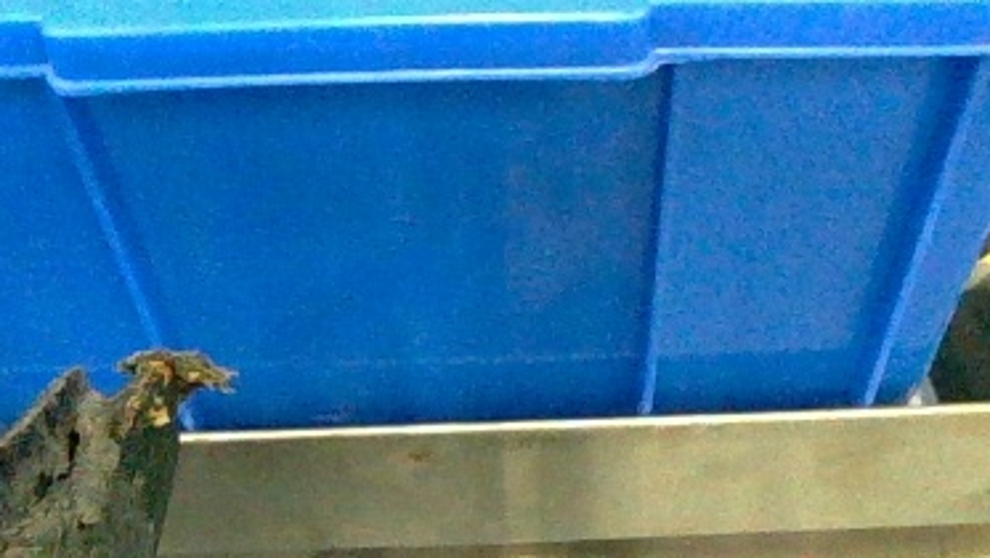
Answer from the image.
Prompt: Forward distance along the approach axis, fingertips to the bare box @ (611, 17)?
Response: 4.6 in

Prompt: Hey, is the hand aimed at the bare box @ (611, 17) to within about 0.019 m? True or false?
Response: true

